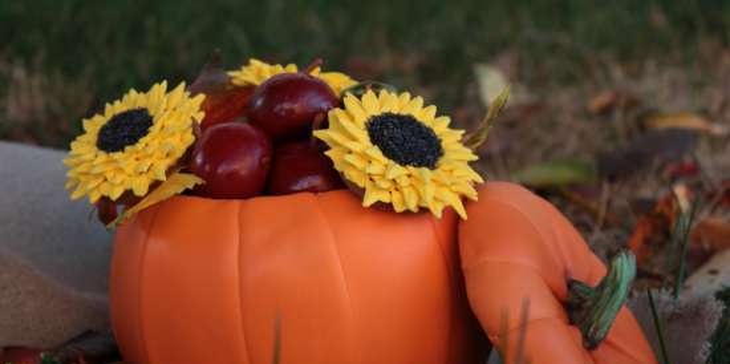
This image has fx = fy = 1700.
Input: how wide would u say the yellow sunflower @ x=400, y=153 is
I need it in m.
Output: 0.062m.
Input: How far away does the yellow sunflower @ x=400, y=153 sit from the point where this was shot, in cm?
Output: 63.5cm.
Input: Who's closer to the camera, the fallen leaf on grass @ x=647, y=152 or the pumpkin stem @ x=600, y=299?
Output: The pumpkin stem.
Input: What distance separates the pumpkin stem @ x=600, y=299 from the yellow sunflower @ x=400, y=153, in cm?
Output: 9.2cm.
